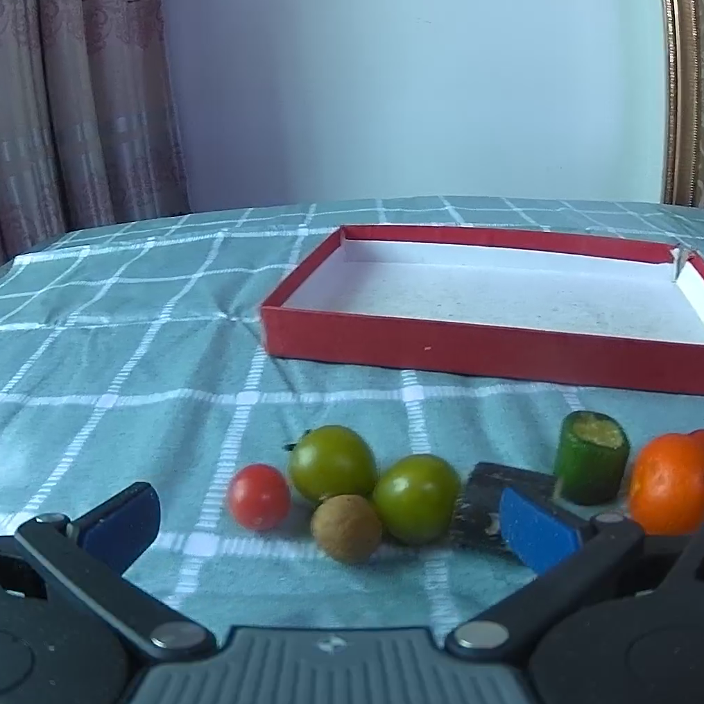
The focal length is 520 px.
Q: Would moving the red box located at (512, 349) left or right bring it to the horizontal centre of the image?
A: left
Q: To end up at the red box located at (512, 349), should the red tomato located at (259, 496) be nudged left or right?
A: right
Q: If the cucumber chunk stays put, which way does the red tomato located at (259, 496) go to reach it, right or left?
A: right
